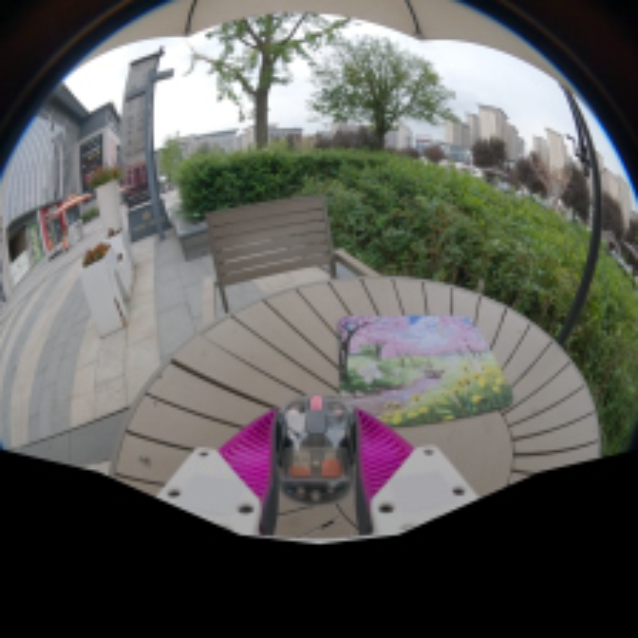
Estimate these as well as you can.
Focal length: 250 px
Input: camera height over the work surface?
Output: Roughly 27.1 centimetres
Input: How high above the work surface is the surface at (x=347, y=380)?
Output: Roughly 0.0 centimetres
